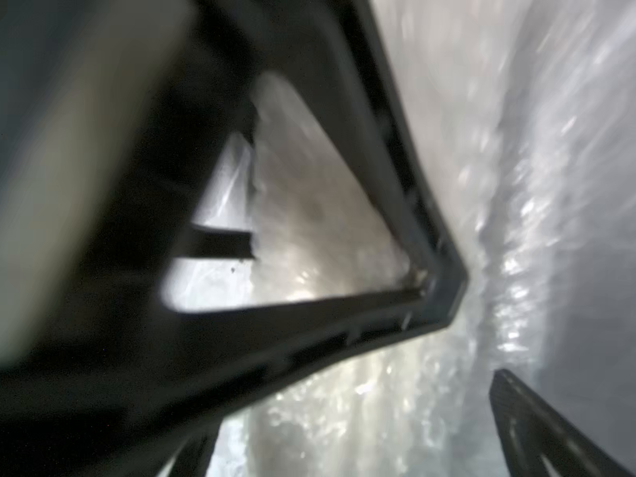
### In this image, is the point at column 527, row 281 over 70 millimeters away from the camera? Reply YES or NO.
YES

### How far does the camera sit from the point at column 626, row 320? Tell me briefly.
Around 94 millimeters.

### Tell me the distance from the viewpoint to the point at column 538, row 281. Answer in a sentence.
I'd say 104 millimeters.

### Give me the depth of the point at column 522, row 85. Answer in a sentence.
The depth is 98 millimeters.

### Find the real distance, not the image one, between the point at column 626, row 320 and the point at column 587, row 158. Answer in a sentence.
I get 63 millimeters.

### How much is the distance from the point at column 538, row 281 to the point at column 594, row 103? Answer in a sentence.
It comes to 68 millimeters.

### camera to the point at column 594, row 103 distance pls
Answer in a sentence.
I'd say 90 millimeters.

